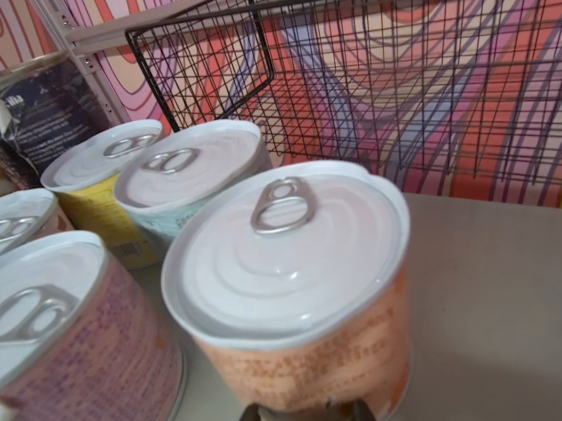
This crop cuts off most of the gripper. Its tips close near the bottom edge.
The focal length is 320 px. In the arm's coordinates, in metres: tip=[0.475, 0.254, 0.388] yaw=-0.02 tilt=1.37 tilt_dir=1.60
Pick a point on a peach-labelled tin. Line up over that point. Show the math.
Peach-labelled tin: pixel (28, 384)
Where the gripper would land: (296, 419)
Error right in the picture ≈ -0.066 m
Error up in the picture ≈ 0.002 m
Picture right, in the arm's axes = (cos(yaw), sin(yaw)) = (cos(-0.02), sin(-0.02)) = (1.000, -0.020)
Picture up, in the arm's axes = (-sin(yaw), cos(yaw)) = (0.020, 1.000)
Move = error right × picture right + error up × picture up = -0.066 × (1.000, -0.020) + 0.002 × (0.020, 1.000) = (-0.066, 0.003) m
Goal = tip + move = (0.475, 0.254) + (-0.066, 0.003) = (0.409, 0.257) m
Distance to move = √((-0.066)² + 0.003²) = 0.066 m
Lined up already (within 0.02 m)? 0.066 ≥ 0.02, so no
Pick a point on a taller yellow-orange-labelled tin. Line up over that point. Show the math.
Taller yellow-orange-labelled tin: pixel (81, 175)
Where the gripper would land: (296, 419)
Error right in the picture ≈ -0.117 m
Error up in the picture ≈ 0.122 m
Picture right, in the arm's axes = (cos(yaw), sin(yaw)) = (cos(-0.02), sin(-0.02)) = (1.000, -0.020)
Picture up, in the arm's axes = (-sin(yaw), cos(yaw)) = (0.020, 1.000)
Move = error right × picture right + error up × picture up = -0.117 × (1.000, -0.020) + 0.122 × (0.020, 1.000) = (-0.115, 0.124) m
Goal = tip + move = (0.475, 0.254) + (-0.115, 0.124) = (0.360, 0.378) m
Distance to move = √((-0.115)² + 0.124²) = 0.169 m
Lined up already (within 0.02 m)? 0.169 ≥ 0.02, so no
